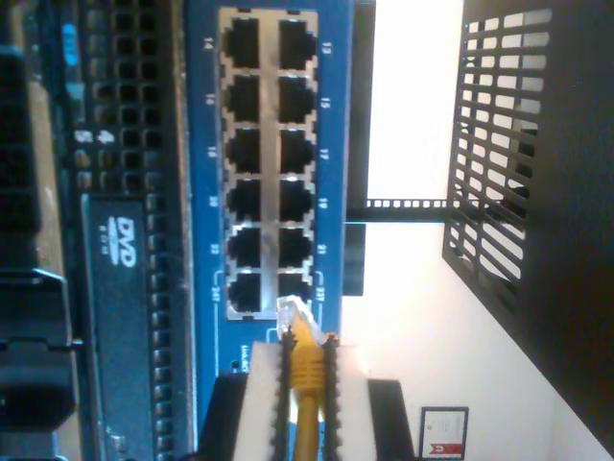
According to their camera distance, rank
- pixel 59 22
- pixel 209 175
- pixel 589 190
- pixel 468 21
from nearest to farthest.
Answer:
pixel 59 22
pixel 209 175
pixel 589 190
pixel 468 21

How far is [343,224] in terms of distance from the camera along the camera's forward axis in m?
0.17

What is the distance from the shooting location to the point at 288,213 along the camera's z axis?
0.17 m

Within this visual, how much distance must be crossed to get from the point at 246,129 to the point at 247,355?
6.8 cm

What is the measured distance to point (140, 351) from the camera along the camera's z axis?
16.2 centimetres

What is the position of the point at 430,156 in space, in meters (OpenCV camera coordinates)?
(0.429, -0.266, 2.160)

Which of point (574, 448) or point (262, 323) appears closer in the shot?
point (262, 323)

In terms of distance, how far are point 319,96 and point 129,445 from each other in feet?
0.37

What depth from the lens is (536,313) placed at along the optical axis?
1.274 ft

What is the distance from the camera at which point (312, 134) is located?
0.16 meters

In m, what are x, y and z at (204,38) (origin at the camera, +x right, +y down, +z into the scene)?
(-0.028, -0.048, 0.150)

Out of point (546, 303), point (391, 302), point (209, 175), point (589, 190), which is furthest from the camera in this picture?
point (391, 302)

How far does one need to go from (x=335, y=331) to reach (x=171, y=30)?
0.312 ft

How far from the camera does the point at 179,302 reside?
15.9 cm

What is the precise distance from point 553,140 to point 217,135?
27.3 cm

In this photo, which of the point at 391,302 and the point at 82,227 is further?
the point at 391,302

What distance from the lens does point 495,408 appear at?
3.16 meters

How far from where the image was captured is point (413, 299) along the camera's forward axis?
2928 mm

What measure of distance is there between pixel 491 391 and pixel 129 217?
10.609 ft

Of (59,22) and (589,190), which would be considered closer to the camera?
(59,22)

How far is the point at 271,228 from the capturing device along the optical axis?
166mm

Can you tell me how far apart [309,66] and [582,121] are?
0.23m

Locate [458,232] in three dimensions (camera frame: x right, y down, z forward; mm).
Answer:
(139, 5, 565)
